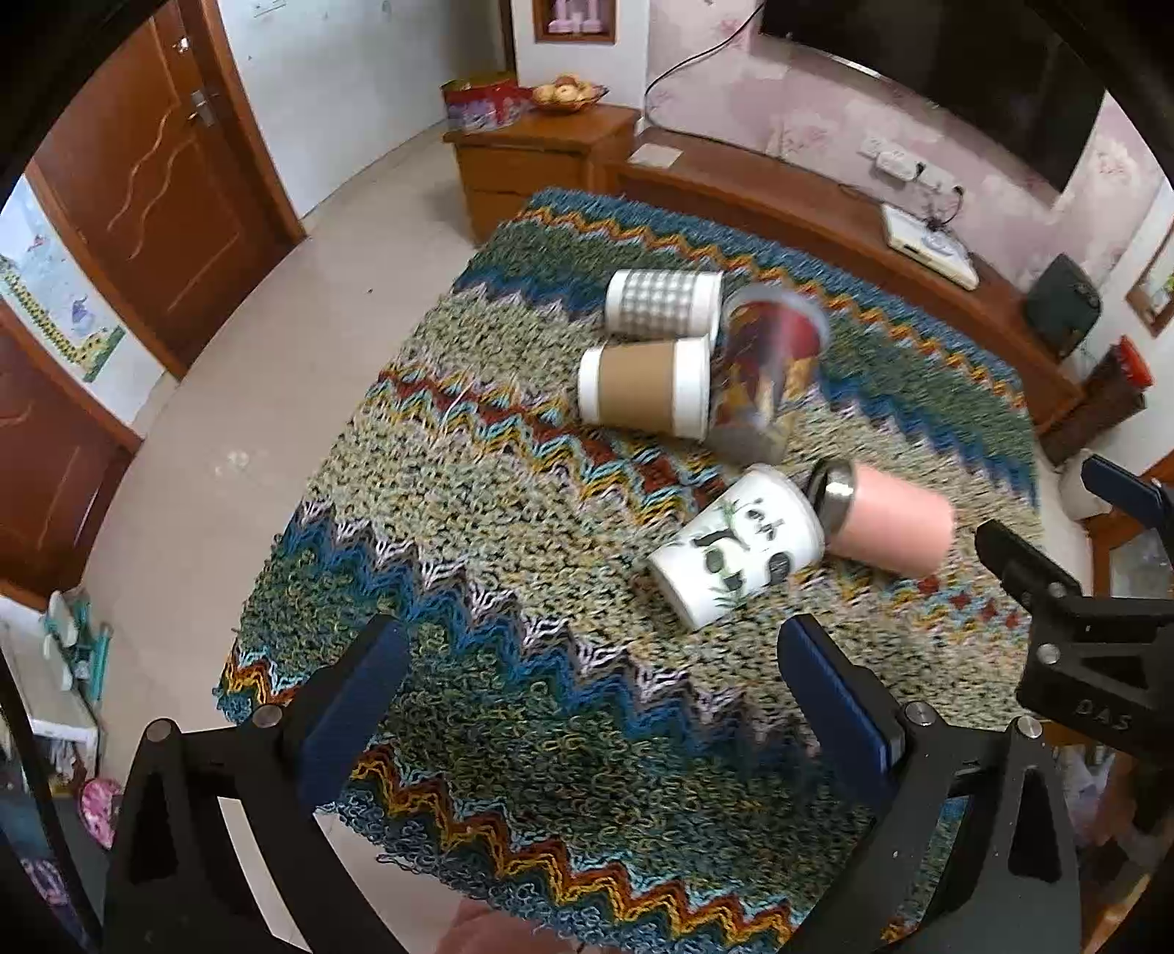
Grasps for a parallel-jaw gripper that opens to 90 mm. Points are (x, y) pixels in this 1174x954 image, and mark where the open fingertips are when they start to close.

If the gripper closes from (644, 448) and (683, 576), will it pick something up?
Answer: No

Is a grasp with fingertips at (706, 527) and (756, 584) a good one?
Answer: No

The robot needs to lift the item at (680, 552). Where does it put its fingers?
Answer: [[682, 505], [779, 607]]

